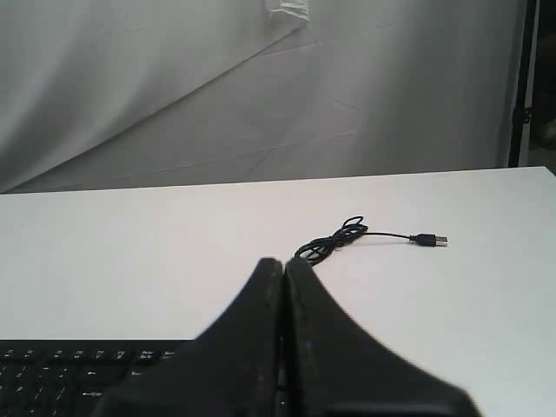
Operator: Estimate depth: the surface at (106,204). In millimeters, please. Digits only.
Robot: 680
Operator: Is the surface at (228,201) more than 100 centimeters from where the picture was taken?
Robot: no
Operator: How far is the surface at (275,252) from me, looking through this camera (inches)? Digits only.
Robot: 19.8
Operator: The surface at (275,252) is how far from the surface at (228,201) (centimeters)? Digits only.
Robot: 16.1
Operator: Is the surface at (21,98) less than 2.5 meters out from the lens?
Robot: yes
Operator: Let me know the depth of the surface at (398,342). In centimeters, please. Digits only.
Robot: 36.3
